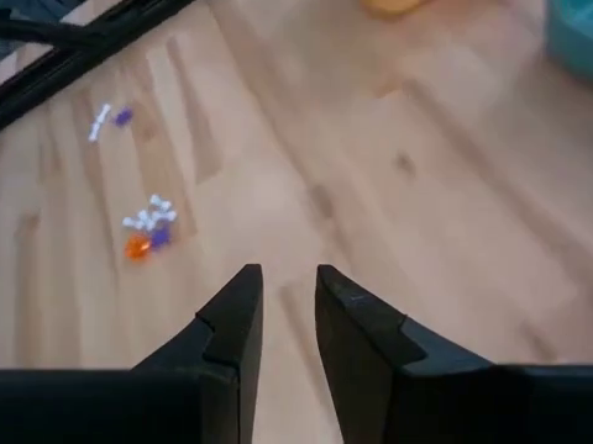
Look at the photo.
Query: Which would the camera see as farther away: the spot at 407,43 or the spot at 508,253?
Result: the spot at 407,43
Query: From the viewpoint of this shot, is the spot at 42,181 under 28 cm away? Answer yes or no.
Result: no
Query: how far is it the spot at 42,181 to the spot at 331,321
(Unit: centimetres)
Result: 47.6 cm
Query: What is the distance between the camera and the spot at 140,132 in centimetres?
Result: 42.4 cm
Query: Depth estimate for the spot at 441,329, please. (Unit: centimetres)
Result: 25.1 cm
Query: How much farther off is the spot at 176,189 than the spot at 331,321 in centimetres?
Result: 27.9 cm
